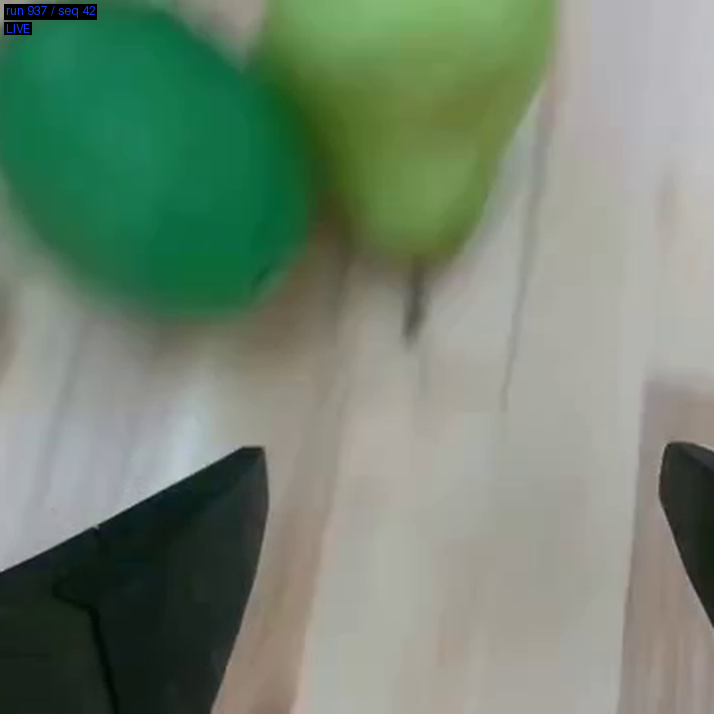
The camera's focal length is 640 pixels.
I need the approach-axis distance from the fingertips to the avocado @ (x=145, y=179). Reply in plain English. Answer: 44 mm ahead.
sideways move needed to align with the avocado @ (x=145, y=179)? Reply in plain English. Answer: 65 mm to the left, approximately.
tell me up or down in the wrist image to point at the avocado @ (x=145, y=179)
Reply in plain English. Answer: It's up.
